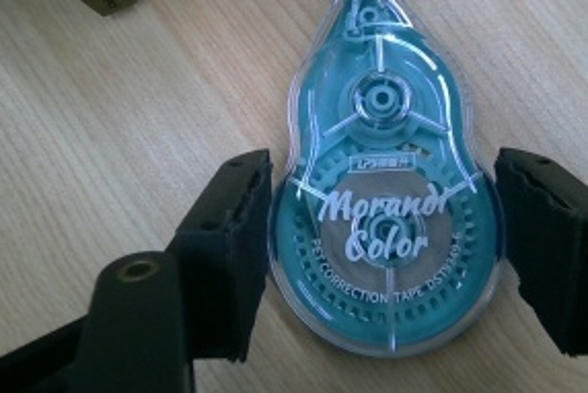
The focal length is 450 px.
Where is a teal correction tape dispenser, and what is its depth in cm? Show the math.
Pixel: (385, 219)
Endpoints: (369, 355), (419, 23)
Apparent span = sqrt((419 - 369)^2 + (355 - 23)^2) = 336 px
Physical span ≈ 6.4 cm
Depth = focal length * physical span / apparent span = 450 * 6.4 / 336 = 8.6 cm
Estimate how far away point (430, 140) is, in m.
0.086
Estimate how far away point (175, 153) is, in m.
0.110
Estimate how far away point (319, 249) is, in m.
0.084
